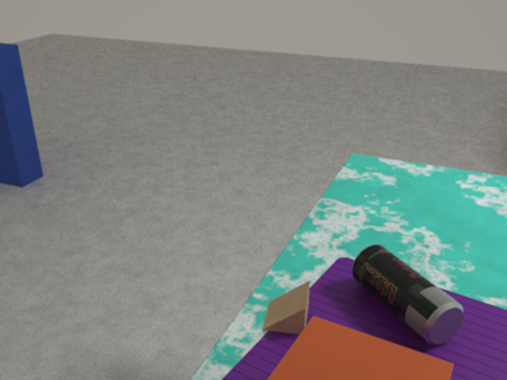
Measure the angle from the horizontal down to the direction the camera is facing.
26 deg.
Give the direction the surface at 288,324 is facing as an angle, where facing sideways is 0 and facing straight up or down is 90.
0 deg.
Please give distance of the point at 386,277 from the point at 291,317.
4.7 inches.
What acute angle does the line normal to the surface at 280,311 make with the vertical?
38 deg.
